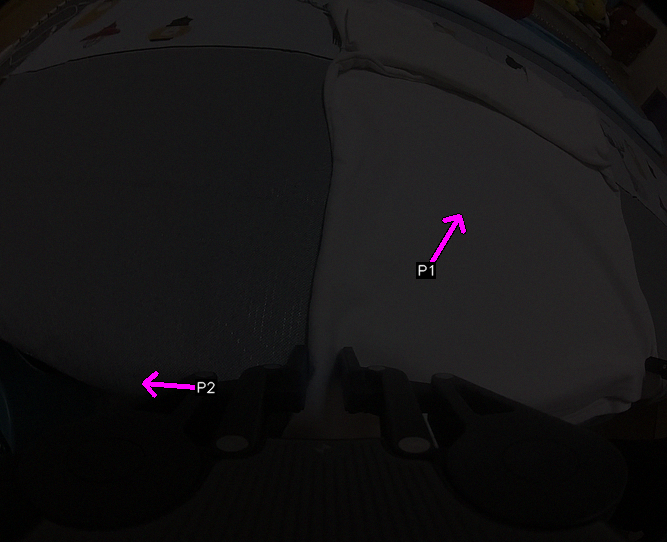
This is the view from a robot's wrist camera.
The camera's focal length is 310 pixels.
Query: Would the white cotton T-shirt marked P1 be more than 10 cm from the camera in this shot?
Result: Yes.
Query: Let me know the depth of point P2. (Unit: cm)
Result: Approx. 14.9 cm.
